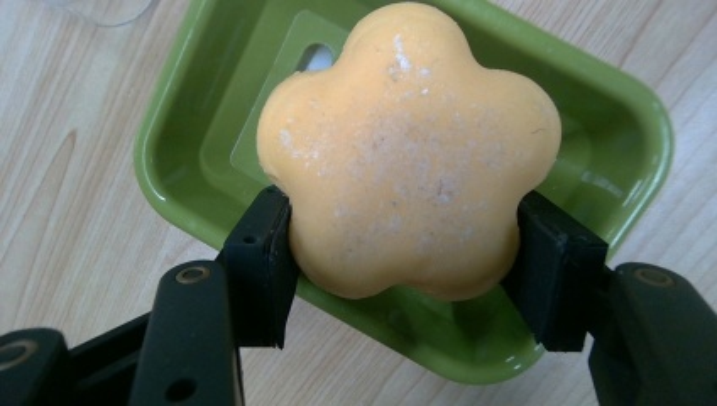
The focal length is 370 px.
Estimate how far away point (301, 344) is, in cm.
14.4
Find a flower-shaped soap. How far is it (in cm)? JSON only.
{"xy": [410, 136], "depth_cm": 7.4}
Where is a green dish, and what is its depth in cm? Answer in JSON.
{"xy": [246, 39], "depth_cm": 11.7}
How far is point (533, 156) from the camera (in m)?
0.08
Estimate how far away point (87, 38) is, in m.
0.14
